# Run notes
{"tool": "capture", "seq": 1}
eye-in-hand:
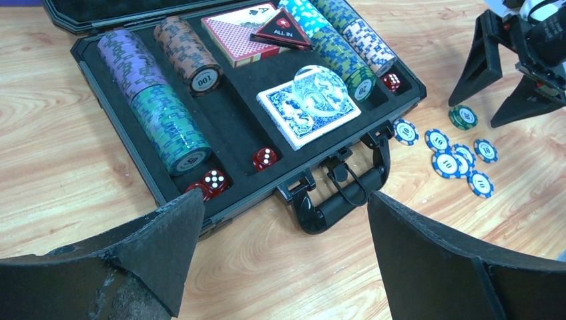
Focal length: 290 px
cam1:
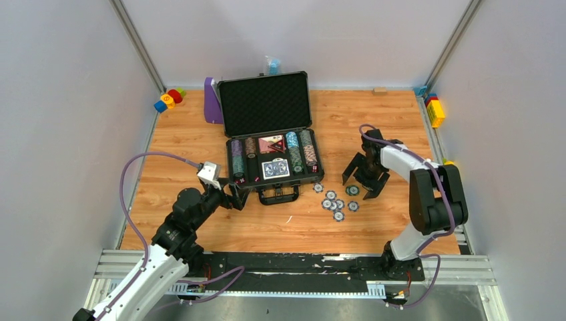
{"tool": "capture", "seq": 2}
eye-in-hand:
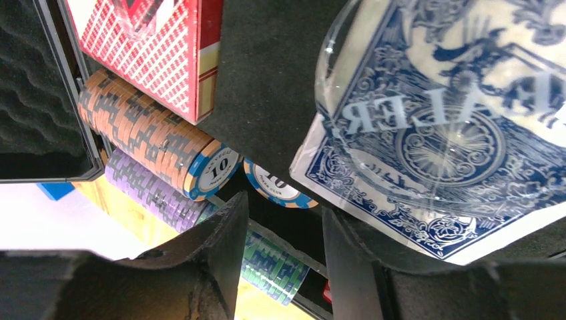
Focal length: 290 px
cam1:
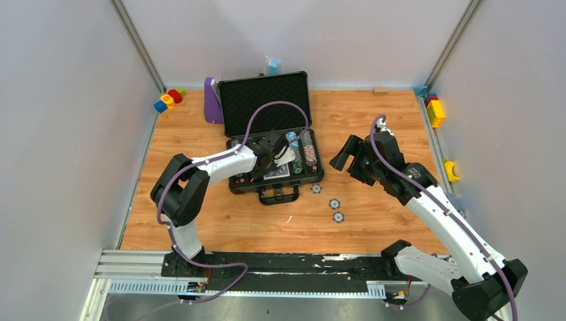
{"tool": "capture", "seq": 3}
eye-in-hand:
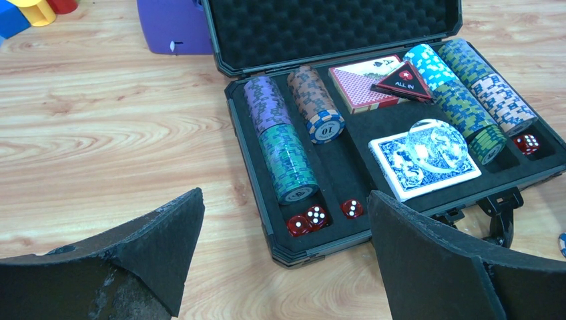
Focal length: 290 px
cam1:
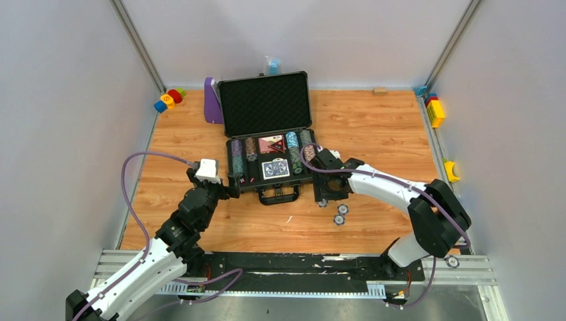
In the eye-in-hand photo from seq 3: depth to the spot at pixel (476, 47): 46.3 cm.
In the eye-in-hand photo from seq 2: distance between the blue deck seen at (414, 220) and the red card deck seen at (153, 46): 10.4 cm.
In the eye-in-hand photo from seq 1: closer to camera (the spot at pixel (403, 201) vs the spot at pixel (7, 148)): The spot at pixel (7, 148).
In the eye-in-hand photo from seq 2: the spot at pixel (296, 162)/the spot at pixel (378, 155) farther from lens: The spot at pixel (296, 162).
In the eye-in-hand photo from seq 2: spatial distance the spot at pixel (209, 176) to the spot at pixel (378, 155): 8.8 cm.
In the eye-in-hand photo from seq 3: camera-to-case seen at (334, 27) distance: 36.3 cm.
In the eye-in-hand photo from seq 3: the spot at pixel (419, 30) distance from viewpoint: 39.0 cm.
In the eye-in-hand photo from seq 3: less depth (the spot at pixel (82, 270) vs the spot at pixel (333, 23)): The spot at pixel (82, 270).
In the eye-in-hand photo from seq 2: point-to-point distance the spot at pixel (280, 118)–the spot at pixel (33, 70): 15.8 cm.
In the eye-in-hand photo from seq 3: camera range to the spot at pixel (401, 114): 31.2 cm.
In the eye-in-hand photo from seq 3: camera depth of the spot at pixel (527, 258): 6.9 cm.
